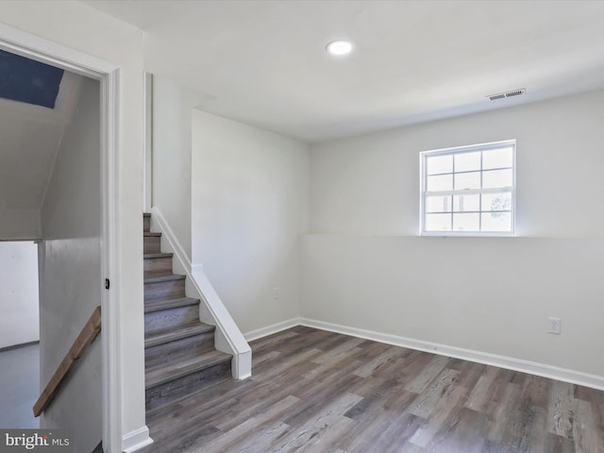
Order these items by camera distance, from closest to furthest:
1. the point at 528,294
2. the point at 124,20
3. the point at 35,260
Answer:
1. the point at 124,20
2. the point at 528,294
3. the point at 35,260

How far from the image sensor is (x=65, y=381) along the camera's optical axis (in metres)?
2.81

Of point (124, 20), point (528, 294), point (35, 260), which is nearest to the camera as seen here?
point (124, 20)

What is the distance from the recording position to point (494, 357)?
3312mm

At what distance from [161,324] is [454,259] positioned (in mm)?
2807

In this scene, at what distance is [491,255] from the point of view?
3.34 m

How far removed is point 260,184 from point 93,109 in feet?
6.64

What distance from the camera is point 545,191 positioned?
316cm

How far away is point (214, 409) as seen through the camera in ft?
8.11

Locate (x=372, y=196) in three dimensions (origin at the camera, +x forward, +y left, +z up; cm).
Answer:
(425, -84, 36)

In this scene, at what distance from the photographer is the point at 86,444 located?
2529 millimetres

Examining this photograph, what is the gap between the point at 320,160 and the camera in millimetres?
4762

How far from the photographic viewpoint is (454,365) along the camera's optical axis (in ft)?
10.8

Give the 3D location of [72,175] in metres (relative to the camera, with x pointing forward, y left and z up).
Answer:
(2.80, 1.82, 0.41)

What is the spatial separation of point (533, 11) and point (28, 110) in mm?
3410

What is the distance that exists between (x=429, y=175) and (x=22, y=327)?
22.8 feet

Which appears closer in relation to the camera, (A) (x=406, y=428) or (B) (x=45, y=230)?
(A) (x=406, y=428)

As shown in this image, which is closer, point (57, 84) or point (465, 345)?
point (57, 84)

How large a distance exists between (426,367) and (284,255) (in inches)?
81.7

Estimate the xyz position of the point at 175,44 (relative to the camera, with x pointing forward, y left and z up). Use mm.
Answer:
(2234, 801, 1147)

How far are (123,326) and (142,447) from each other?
0.72 metres

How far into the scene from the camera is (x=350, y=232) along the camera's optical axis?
445 cm
